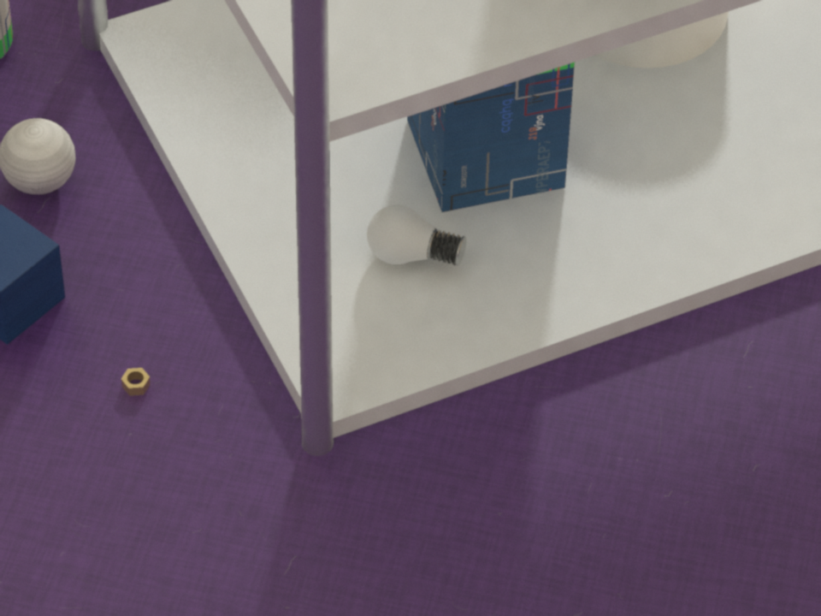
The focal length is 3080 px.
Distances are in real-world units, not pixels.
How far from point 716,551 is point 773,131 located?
28.1cm

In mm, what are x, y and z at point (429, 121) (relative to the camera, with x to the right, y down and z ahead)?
(10, -100, 1650)

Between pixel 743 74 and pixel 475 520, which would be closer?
pixel 475 520

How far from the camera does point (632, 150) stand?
1699 millimetres

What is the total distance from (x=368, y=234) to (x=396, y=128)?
0.098 m

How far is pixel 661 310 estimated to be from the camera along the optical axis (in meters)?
1.632

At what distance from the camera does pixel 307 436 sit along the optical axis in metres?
1.568

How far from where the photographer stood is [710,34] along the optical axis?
1.742 m

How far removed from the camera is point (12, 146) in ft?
5.460

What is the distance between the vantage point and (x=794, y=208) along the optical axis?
1673mm

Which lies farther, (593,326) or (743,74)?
(743,74)

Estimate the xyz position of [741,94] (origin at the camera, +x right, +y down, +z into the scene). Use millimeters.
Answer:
(186, -120, 1728)

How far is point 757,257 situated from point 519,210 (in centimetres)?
13.1

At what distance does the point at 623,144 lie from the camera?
170.2 cm

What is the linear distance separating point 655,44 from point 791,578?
346 mm

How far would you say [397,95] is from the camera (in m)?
1.415
